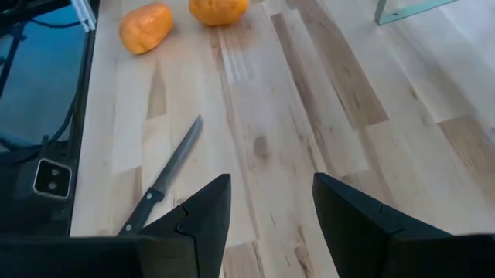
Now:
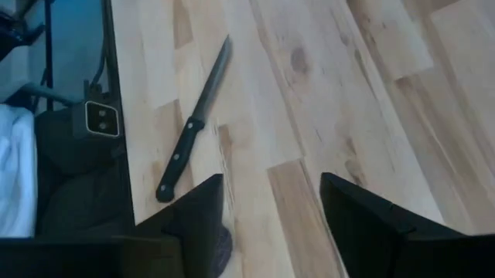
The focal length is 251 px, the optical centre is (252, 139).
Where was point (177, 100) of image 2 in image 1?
[140, 168]
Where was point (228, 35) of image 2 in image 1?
[200, 115]
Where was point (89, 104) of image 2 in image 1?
[43, 162]
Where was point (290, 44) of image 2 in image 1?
[254, 132]
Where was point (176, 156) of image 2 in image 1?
[128, 226]
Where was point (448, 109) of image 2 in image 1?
hidden
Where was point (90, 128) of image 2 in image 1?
[37, 188]
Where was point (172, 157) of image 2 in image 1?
[124, 227]
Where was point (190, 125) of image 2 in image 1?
[149, 195]
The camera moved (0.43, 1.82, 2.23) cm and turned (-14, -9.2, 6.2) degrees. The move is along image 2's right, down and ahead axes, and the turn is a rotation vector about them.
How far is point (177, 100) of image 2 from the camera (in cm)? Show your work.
Same point in image 1: (140, 168)
Lens distortion: small
With the camera's turn undone = (140, 168) rotated by (14, 9.2, -6.2) degrees = (186, 116)
Shift in y = 116 - 100 = 16 px
Pixels from centre = 116 - 139 = -23 px
Depth = (focal length * move down - pixels from centre * move ahead) / shift = (251 * 1.82 - (-23) * 2.23) / 16 = (456.82 - (-51.29)) / 16 = 508.11 / 16 = 31.8 cm
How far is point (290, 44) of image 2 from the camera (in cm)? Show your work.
Same point in image 1: (254, 132)
Lens distortion: small
With the camera's turn undone = (254, 132) rotated by (14, 9.2, -6.2) degrees = (291, 66)
Shift in y = 66 - 44 = 22 px
Pixels from centre = 66 - 139 = -73 px
Depth = (focal length * move down - pixels from centre * move ahead) / shift = (251 * 1.82 - (-73) * 2.23) / 22 = (456.82 - (-162.79)) / 22 = 619.61 / 22 = 28.2 cm
